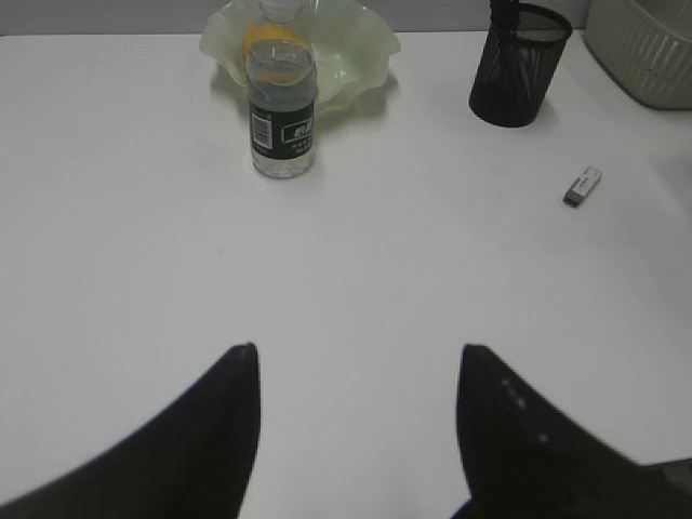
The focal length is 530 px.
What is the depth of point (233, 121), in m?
0.558
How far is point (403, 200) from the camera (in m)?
0.497
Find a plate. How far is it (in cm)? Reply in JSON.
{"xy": [357, 60], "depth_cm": 63.5}
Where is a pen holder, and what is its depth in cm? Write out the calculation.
Location: (508, 70)
Edge pixels: (483, 51), (550, 79)
Size in pixels = √((550 - 483)² + (79 - 51)²) = 73 px
True size ≈ 7.4 cm
Distance from the camera = focal length × true size / size in pixels = 530 × 7.4 / 73 = 53.7 cm
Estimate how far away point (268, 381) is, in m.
0.368
